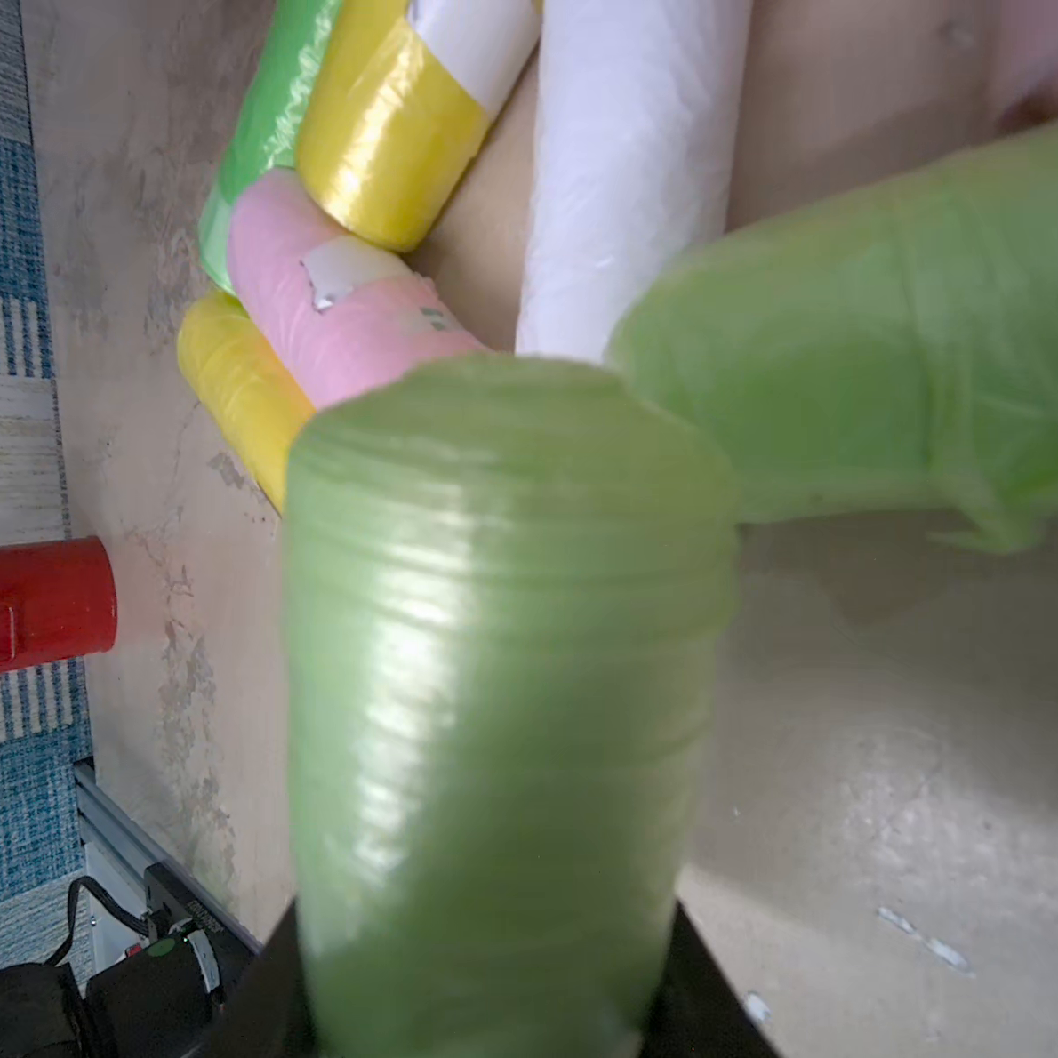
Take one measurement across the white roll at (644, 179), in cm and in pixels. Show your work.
Physical size ~ 4.1 cm
Endpoints: (534, 170), (729, 186)
Size in pixels = sqrt((729 - 534)**2 + (186 - 170)**2) = 196 px
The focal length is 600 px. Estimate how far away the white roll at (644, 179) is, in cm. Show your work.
Distance from the camera = focal length * physical size / size in pixels = 600 * 4.1 / 196 = 12.6 cm
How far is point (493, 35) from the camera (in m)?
0.151
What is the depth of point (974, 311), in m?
0.078
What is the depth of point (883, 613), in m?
0.129
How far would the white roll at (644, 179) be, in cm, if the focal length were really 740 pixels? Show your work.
Distance from the camera = focal length * physical size / size in pixels = 740 * 4.1 / 196 = 15.5 cm
